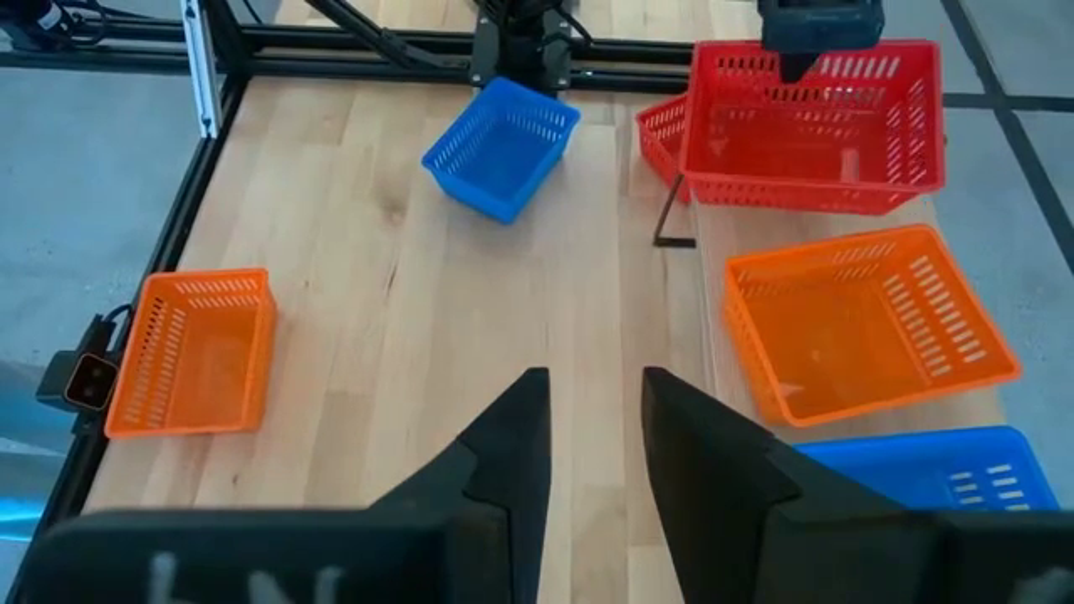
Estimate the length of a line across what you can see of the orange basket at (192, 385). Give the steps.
Actual size ~ 15.0 cm
Endpoints: (186, 272), (193, 431)
Size in the image = sqrt((193 - 186)**2 + (431 - 272)**2) = 159 px
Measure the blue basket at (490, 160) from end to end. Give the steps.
Actual size ~ 15.6 cm
Endpoints: (460, 201), (538, 93)
Size in the image = sqrt((538 - 460)**2 + (201 - 93)**2) = 133 px
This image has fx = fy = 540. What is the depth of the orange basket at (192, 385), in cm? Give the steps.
Distance from the camera = focal length * actual size / size in the image = 540 * 15.0 / 159 = 50.9 cm
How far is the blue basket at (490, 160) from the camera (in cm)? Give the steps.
Distance from the camera = focal length * actual size / size in the image = 540 * 15.6 / 133 = 63.3 cm
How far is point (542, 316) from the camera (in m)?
0.557
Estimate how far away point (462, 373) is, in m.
0.528
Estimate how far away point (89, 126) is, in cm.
170.8
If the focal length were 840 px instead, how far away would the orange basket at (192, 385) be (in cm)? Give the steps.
Distance from the camera = focal length * actual size / size in the image = 840 * 15.0 / 159 = 79.2 cm
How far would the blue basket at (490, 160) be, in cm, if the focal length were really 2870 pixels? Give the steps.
Distance from the camera = focal length * actual size / size in the image = 2870 * 15.6 / 133 = 336.6 cm
